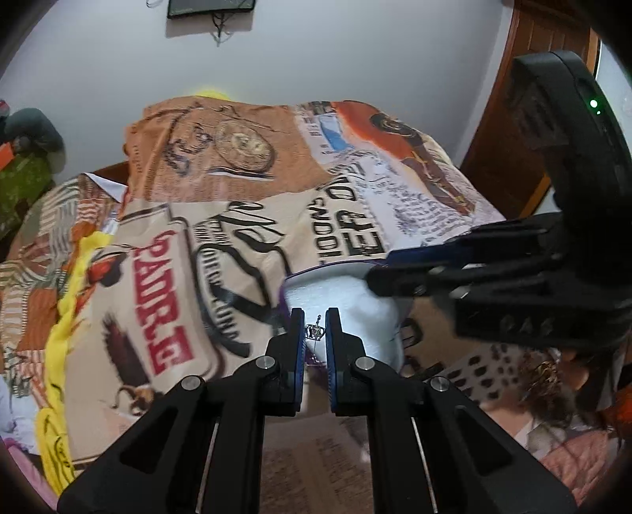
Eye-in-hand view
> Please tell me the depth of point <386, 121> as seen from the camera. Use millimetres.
589 mm
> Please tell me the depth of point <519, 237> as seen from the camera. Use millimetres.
105 mm
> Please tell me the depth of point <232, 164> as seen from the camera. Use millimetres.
375 mm
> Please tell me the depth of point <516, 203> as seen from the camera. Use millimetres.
1385 mm
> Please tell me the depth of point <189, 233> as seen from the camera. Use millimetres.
210 mm
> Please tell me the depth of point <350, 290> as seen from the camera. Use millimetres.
183 mm
